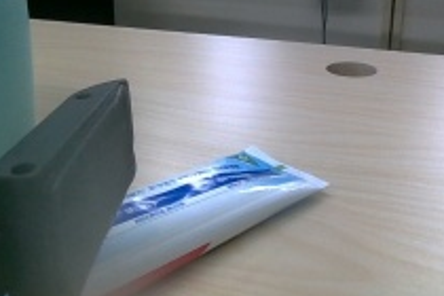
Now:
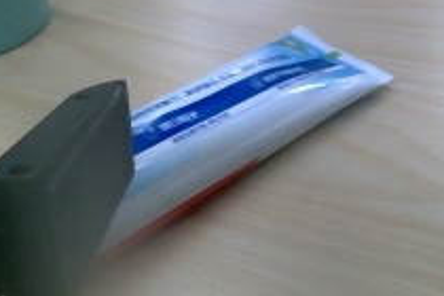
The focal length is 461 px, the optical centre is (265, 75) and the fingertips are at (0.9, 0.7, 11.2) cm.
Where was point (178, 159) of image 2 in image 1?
[138, 236]
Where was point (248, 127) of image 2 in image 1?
[201, 215]
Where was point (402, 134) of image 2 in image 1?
[335, 229]
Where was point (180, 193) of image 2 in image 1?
[138, 267]
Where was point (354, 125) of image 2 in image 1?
[293, 223]
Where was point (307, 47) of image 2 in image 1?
[257, 161]
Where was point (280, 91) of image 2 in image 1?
[230, 190]
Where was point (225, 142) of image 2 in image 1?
[180, 225]
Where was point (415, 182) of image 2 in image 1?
[345, 266]
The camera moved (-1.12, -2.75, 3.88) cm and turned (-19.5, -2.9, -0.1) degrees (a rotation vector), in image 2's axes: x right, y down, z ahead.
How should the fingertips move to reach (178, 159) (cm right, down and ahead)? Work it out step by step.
In image 1: (138, 236)
Lens distortion: small
With the camera's turn undone = (138, 236) rotated by (19.5, 2.9, 0.1) degrees = (169, 72)
Disparity in y = 72 - 159 = -87 px
Pixels from centre = 72 - 75 = -3 px
Depth = (focal length × move down - pixels from centre × move ahead) / disparity = (461 × (-2.75) - (-3) × 3.88) / (-87) = (-1267.75 - (-11.64)) / (-87) = -1256.11 / (-87) = 14.4 cm
Right of the camera = (x - centre x) × depth / focal length = (178 - 265) × 14.4 / 461 = -2.7 cm
Down from the camera = (y - centre y) × depth / focal length = (159 - 75) × 14.4 / 461 = 2.6 cm
Offset = (right, down, depth) - fingertips = (-2.7, 2.6, 14.4) - (0.9, 0.7, 11.2) = (-3.6, 1.9, 3.2) cm
Between the fingers? no
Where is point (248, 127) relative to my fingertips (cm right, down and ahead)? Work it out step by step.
In image 1: (201, 215)
Lens distortion: small
With the camera's turn undone = (201, 215) rotated by (19.5, 2.9, 0.1) degrees = (227, 54)
Disparity in y = 54 - 127 = -73 px
Pixels from centre = 54 - 75 = -21 px
Depth = (focal length × move down - pixels from centre × move ahead) / disparity = (461 × (-2.75) - (-21) × 3.88) / (-73) = (-1267.75 - (-81.48)) / (-73) = -1186.27 / (-73) = 16.3 cm
Right of the camera = (x - centre x) × depth / focal length = (248 - 265) × 16.3 / 461 = -0.6 cm
Down from the camera = (y - centre y) × depth / focal length = (127 - 75) × 16.3 / 461 = 1.8 cm
Offset = (right, down, depth) - fingertips = (-0.6, 1.8, 16.3) - (0.9, 0.7, 11.2) = (-1.5, 1.1, 5.1) cm
Between the fingers? no
